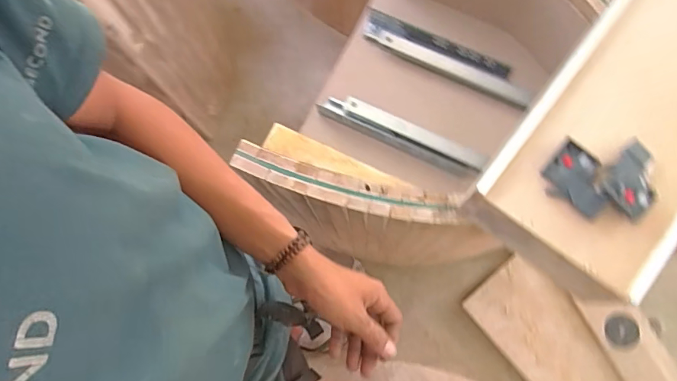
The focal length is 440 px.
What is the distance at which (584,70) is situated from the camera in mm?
522

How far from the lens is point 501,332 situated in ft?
4.723

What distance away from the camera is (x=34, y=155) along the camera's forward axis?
0.197 m

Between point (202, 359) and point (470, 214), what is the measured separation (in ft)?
1.235

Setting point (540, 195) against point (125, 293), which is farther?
point (540, 195)

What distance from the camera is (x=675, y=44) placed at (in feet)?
1.702

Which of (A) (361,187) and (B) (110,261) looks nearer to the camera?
(B) (110,261)

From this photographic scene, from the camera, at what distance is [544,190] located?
1.608 feet

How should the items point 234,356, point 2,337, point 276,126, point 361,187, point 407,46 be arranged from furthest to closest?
point 407,46
point 276,126
point 361,187
point 234,356
point 2,337

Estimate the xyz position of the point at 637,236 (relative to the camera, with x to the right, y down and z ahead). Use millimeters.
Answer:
(323, 50, 466)

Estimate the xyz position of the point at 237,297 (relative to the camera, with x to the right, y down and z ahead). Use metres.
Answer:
(-0.093, 0.099, 0.415)

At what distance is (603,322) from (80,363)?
1563 millimetres

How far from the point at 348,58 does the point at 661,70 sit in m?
0.571

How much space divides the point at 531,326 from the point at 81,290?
58.79 inches

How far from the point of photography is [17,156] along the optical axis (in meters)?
0.190

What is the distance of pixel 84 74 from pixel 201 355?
21.8 cm

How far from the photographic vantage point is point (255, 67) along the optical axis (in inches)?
76.66

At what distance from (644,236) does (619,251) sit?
3.1 centimetres

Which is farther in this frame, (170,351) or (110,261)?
(170,351)

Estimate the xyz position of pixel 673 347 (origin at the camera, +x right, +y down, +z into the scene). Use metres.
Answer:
(1.109, 0.520, 1.427)

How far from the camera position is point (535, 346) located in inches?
55.97

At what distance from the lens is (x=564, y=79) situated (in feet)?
1.694

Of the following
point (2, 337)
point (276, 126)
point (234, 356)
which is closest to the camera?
point (2, 337)
